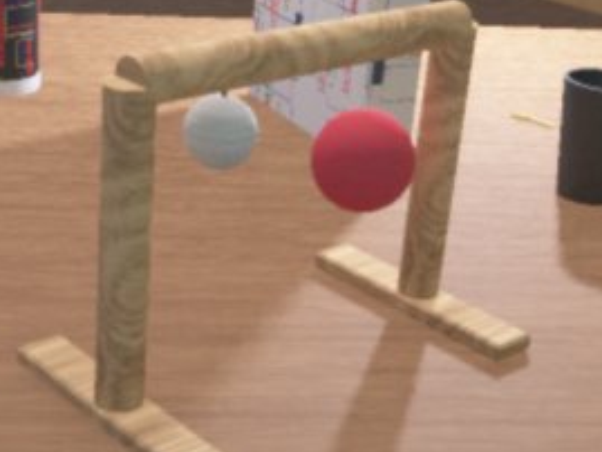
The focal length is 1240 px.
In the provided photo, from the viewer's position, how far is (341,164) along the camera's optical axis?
0.712m

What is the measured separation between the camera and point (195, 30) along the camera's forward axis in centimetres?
143.1

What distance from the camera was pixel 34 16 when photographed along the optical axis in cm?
115.0

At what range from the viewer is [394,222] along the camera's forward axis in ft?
3.145

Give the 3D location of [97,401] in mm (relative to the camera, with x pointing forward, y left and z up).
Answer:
(658, 109, -94)

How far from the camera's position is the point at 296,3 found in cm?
112.0

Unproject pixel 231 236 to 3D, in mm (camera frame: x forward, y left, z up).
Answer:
(908, 51, -7)

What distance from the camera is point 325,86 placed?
1.094 metres

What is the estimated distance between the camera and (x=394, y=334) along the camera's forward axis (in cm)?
79.3

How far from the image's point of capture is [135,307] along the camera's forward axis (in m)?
0.633

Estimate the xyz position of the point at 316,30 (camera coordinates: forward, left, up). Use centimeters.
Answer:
(66.7, -0.8, 10.4)

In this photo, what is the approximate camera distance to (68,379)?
0.681 metres
